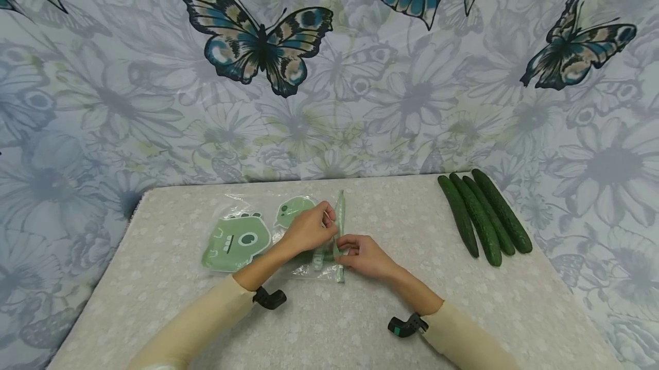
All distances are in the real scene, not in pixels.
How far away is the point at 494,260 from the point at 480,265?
31 mm

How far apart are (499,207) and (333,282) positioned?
1.554 feet

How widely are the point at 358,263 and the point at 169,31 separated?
542 millimetres

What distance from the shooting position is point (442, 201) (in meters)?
0.69

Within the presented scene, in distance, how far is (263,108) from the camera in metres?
0.55

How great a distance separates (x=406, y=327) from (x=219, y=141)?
57.3 cm

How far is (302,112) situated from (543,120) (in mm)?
592

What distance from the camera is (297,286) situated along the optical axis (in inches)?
20.84

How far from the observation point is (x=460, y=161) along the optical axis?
72.9 cm

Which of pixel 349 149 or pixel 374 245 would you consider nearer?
pixel 374 245

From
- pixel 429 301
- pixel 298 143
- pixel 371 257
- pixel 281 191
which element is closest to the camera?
pixel 429 301

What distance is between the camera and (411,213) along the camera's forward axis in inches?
25.89

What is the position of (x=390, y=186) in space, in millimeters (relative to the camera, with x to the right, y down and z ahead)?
(155, 11, 717)

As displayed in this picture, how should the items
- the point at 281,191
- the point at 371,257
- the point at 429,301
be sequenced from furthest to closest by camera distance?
the point at 281,191, the point at 371,257, the point at 429,301

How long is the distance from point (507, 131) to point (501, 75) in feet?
0.71

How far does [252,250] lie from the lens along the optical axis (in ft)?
1.83

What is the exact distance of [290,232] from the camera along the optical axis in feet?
1.58

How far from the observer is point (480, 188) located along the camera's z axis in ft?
2.25

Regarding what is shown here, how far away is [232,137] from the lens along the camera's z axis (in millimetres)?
587

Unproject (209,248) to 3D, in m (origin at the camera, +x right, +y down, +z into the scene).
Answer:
(-0.282, 0.161, 0.548)

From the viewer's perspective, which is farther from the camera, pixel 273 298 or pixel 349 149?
pixel 349 149

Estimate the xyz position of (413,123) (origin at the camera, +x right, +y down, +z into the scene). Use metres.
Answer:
(0.182, -0.160, 0.590)
